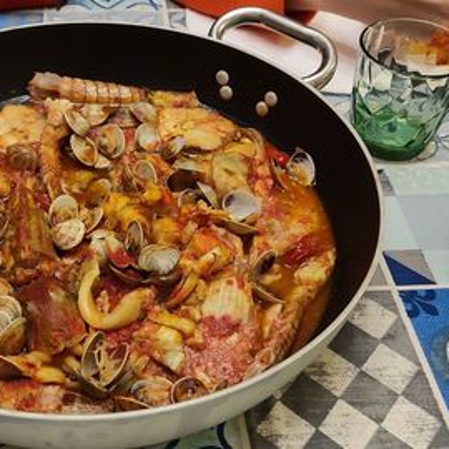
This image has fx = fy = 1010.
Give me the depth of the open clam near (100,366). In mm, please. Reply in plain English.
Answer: It's about 500mm away.
